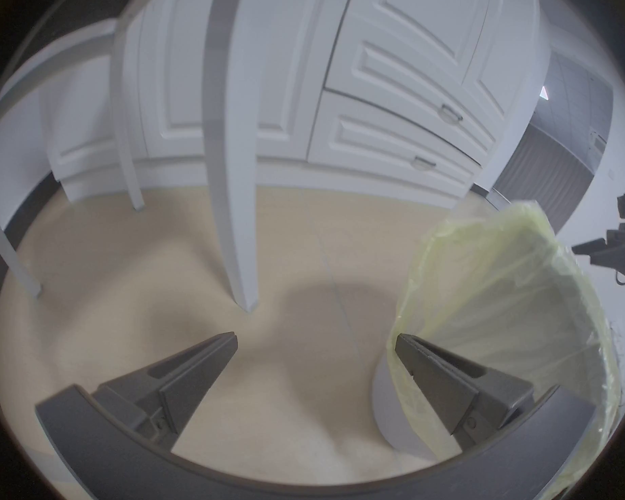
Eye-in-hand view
Operator: Which is nearest the camera out of point column 317, row 341 and point column 350, row 96?
A. point column 317, row 341 B. point column 350, row 96
Robot: A
Operator: Which is nearest the camera out of point column 403, row 260 and point column 237, row 320?
A. point column 237, row 320 B. point column 403, row 260
Robot: A
Operator: Which is nearest the camera out of point column 152, row 266 and point column 375, row 377?
A. point column 152, row 266 B. point column 375, row 377
Robot: B
Operator: Distance, point column 403, row 260 to point column 316, row 287?
A. 18.4 inches B. 8.9 inches
Robot: B
Operator: From point column 152, row 266, how far is point column 317, row 341?
A. 21.9 inches B. 11.4 inches
Robot: B
Operator: Tell me how far into the scene point column 316, row 287 sits, measured from the camera.
A. 19.0 inches B. 32.4 inches C. 11.2 inches D. 6.6 inches
Robot: C
